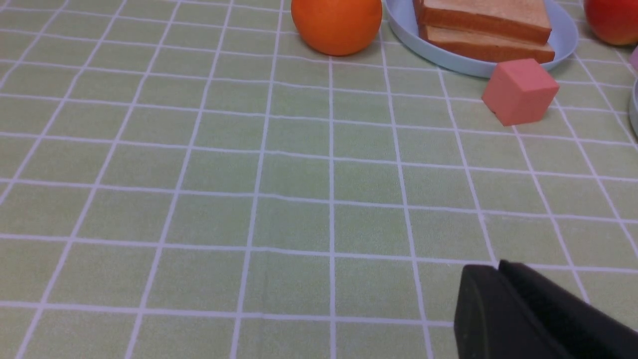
### camera to the pink cube located at <520, 90> distance pls
Measure in meters. Tell me briefly.
0.326 metres.

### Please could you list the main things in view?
Tiled surface, orange round object, plate, bread-like slices, pinkish-red cube, red round object, dark gripper part

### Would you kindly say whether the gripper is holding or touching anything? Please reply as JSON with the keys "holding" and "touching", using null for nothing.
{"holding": null, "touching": null}

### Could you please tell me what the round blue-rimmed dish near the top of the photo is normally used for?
Holding or serving food

### What distance is the surface at <204, 94> from the camera at? Measure in meters. Tell me briefly.
0.336 metres from the camera.

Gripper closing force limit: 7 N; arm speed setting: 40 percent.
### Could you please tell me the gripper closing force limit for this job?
7 N

### Say whether the surface at <294, 302> is located less than 0.1 metres from the camera that shot this. True or false?
False.

